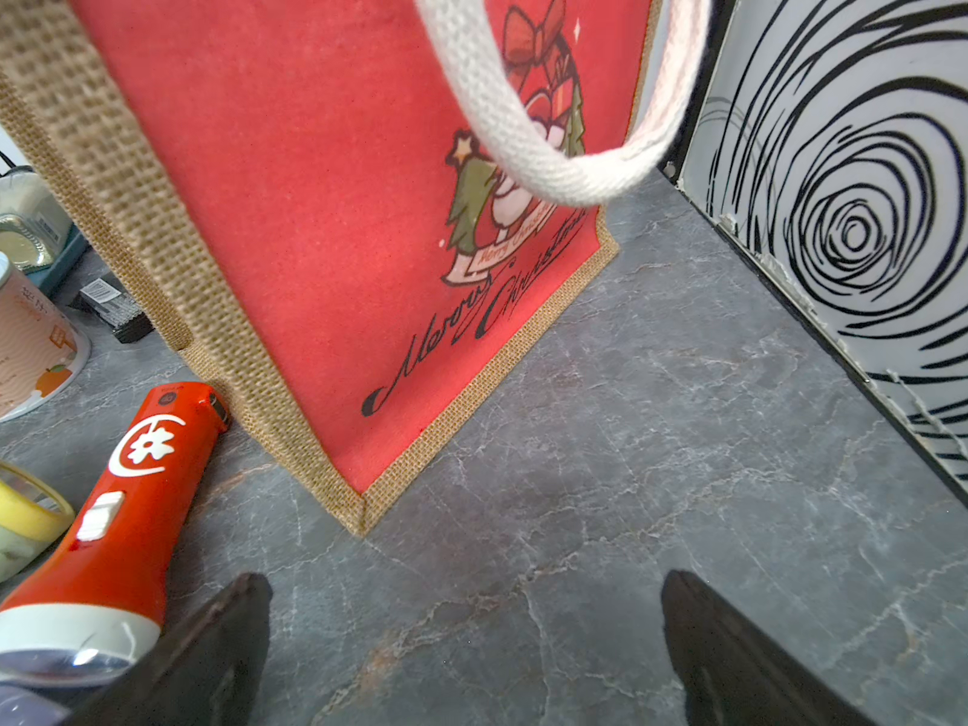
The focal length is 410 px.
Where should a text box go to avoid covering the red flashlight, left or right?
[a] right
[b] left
[a]
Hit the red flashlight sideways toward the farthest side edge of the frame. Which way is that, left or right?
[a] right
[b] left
[a]
